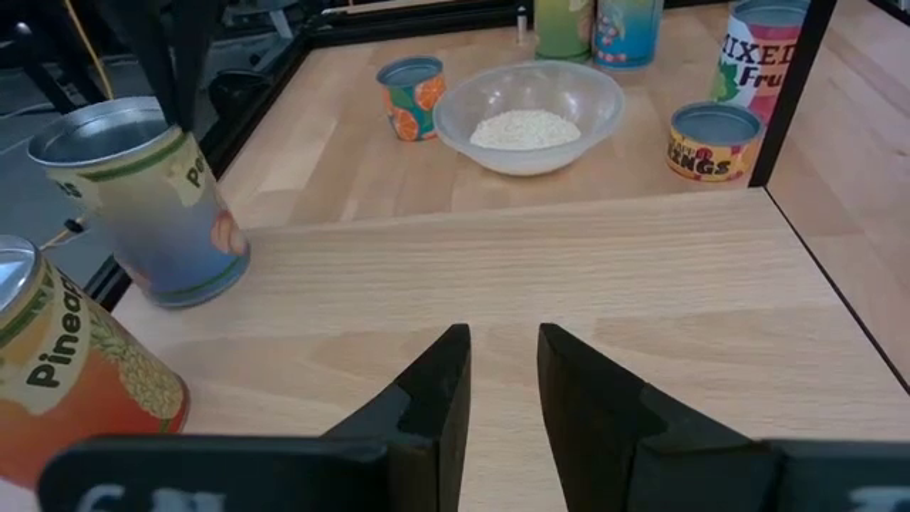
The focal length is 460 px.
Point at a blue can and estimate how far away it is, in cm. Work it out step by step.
Location: (617, 36)
Endpoints: (593, 34), (657, 34)
Apparent size = 657 − 593 = 64 px
True size ≈ 6.6 cm
Distance = focal length × true size ÷ apparent size = 460 × 6.6 ÷ 64 = 47.4 cm
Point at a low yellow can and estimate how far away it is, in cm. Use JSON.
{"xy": [715, 130], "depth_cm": 35.2}
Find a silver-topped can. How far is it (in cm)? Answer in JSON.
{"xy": [121, 161], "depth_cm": 20.0}
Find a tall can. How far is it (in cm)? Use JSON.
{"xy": [87, 386], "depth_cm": 17.3}
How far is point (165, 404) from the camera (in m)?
0.209
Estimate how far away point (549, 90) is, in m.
0.428
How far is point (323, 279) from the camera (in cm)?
27.6
